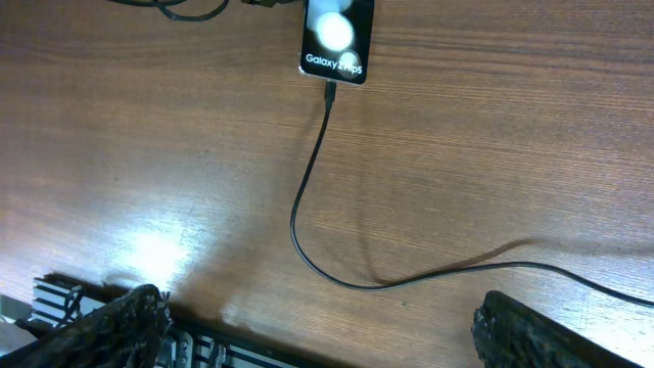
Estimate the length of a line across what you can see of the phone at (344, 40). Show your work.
Physical span ~ 7.0 cm
Opposite edges: (303, 37), (370, 42)
Span in pixels = sqrt((370 - 303)**2 + (42 - 37)**2) = 67 px
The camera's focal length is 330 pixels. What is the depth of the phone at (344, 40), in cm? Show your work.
Depth = focal length * physical span / span in pixels = 330 * 7.0 / 67 = 34.5 cm
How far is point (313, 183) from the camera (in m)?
0.360
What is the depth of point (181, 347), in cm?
39.3
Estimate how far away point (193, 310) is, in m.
0.421
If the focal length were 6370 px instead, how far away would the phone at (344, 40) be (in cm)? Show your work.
Depth = focal length * physical span / span in pixels = 6370 * 7.0 / 67 = 665.5 cm
